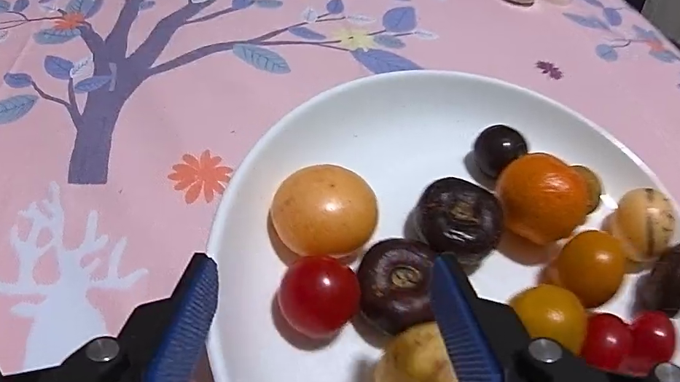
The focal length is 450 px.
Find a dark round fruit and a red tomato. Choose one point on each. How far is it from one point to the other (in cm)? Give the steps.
Dark round fruit: at (398, 283), depth ≈ 16.5 cm
Red tomato: at (319, 294), depth ≈ 15.1 cm
Offset across the image ≈ 3.0 cm
Depth offset = 16.5 - 15.1 = 1.4 cm
Straight-line distance = √(offset across the image² + depth offset²) = √(3.0² + 1.4²) = 3.3 cm
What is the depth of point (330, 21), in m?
0.35
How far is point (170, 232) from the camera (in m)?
0.20
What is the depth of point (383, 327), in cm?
16.1
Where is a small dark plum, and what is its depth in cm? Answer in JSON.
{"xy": [498, 150], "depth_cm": 22.3}
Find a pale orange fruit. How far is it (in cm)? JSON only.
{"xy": [323, 210], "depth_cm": 17.5}
